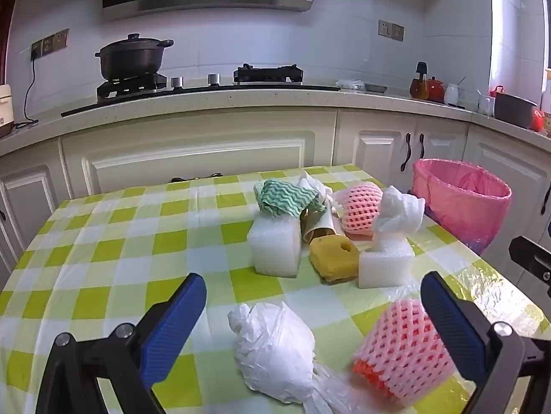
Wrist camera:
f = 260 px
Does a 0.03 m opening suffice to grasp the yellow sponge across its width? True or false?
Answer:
false
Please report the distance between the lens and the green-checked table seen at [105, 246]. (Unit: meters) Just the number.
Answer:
0.316
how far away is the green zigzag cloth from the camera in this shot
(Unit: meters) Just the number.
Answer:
0.305
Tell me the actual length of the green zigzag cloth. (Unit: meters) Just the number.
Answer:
0.082
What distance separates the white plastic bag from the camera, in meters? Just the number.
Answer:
0.161
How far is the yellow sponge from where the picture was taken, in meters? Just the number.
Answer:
0.305
